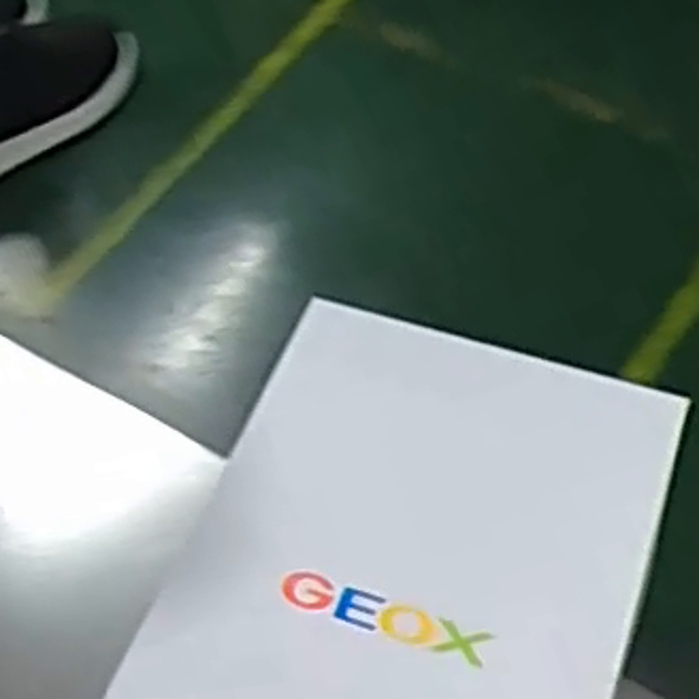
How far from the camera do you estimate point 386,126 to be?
88.1 cm

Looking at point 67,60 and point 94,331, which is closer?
point 94,331

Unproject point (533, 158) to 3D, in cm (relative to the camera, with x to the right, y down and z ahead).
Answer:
(14.5, -15.0, 96.1)

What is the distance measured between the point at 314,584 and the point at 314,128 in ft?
1.529

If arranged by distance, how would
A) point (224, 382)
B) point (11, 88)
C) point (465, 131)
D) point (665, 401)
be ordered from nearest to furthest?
point (665, 401), point (224, 382), point (11, 88), point (465, 131)

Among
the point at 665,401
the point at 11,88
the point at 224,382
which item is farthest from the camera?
the point at 11,88

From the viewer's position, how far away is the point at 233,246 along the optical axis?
0.836 m

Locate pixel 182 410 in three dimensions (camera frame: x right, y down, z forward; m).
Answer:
(-0.101, 0.037, 0.717)

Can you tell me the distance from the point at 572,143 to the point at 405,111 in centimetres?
15.4

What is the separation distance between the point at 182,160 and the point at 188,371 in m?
0.197

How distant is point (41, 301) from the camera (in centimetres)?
81.8

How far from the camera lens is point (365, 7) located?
35.93 inches

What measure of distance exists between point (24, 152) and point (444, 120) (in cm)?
30.2

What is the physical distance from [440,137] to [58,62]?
0.929 ft

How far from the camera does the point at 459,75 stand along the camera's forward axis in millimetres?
857

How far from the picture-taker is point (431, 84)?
85.7 centimetres

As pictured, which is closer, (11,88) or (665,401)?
(665,401)

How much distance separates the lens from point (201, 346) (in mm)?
759

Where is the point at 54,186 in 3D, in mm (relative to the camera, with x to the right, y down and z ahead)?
(-211, -116, 858)

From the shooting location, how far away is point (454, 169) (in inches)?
37.63

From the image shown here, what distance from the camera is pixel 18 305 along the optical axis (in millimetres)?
809

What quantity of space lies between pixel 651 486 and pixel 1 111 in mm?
520

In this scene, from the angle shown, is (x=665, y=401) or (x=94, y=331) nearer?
(x=665, y=401)
